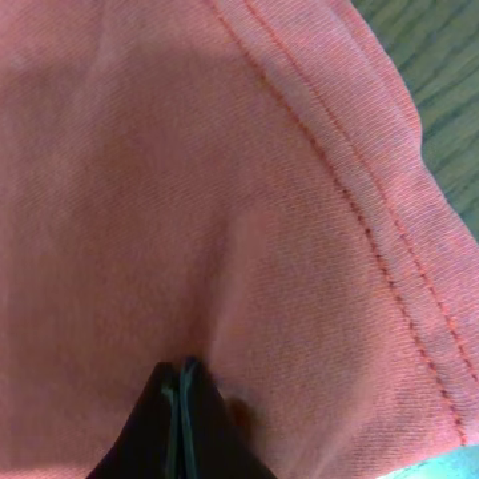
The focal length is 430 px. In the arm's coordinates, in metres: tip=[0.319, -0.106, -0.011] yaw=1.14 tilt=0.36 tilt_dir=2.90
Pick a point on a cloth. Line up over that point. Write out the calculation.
Cloth: pixel (91, 188)
Where the gripper would land: (176, 395)
Offset right in the picture ≈ -0.020 m
Offset up in the picture ≈ 0.045 m
Picture right, in the arm's axes = (cos(yaw), sin(yaw)) = (cos(1.14), sin(1.14)) = (0.418, 0.909)
Picture up, in the arm's axes = (-sin(yaw), cos(yaw)) = (-0.909, 0.418)
Move = offset right × picture right + offset up × picture up = -0.020 × (0.418, 0.909) + 0.045 × (-0.909, 0.418) = (-0.049, 0.001) m
New position = tip + move = (0.319, -0.106) + (-0.049, 0.001) = (0.270, -0.105) m
Distance to move = √((-0.049)² + 0.001²) = 0.049 m
Lined up already (within 0.02 m)? 0.049 ≥ 0.02, so no
